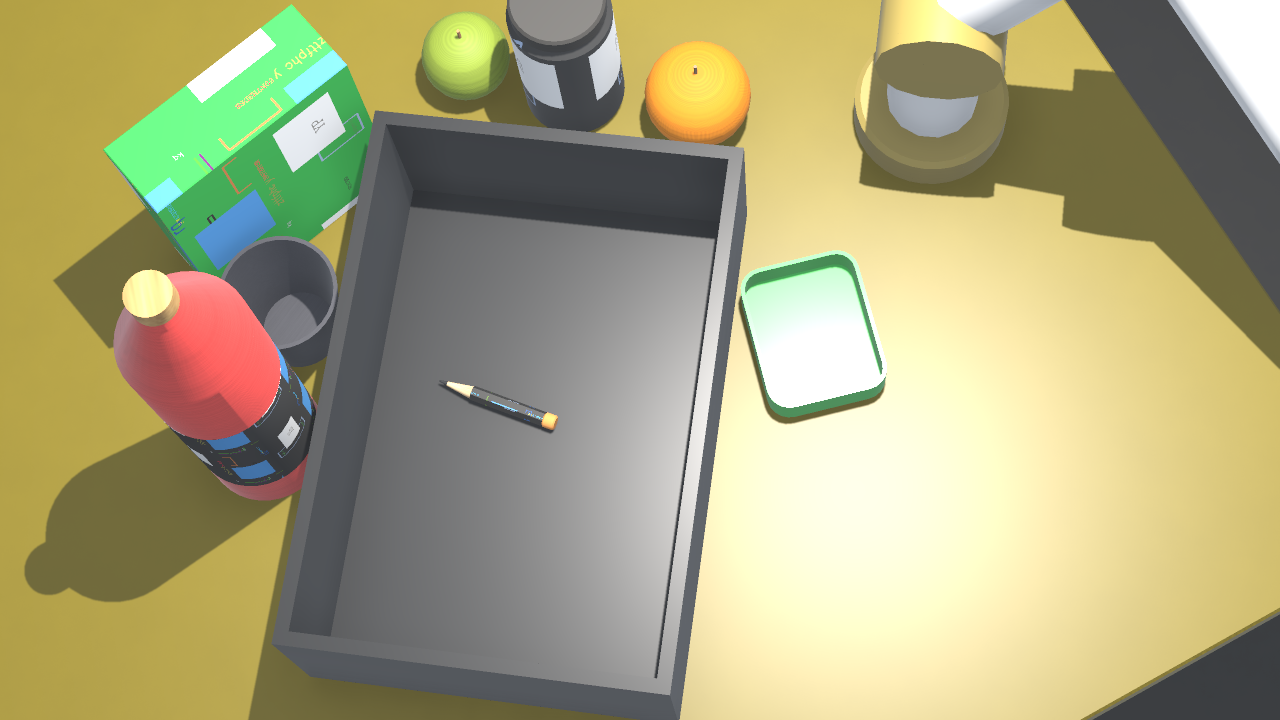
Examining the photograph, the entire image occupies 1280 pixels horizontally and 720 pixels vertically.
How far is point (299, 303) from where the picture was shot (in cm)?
158.5

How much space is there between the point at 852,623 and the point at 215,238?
0.518 metres

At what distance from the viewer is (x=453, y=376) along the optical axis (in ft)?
5.118

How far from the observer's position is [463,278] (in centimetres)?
158.4

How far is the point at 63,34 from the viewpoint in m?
1.673

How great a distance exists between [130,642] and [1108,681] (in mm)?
681

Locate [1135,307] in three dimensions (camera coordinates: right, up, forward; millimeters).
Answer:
(357, 38, 1546)

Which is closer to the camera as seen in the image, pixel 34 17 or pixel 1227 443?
pixel 1227 443

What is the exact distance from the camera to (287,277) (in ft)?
5.141

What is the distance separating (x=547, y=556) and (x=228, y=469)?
0.754 feet

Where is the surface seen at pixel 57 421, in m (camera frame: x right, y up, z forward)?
(-0.426, -0.045, 1.572)

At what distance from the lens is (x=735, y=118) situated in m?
1.562

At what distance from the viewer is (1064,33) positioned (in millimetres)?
1618

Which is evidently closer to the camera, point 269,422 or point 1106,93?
point 269,422

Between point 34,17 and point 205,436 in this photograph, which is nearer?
point 205,436

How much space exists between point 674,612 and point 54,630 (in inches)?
18.19

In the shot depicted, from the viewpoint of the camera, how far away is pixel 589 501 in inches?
59.98
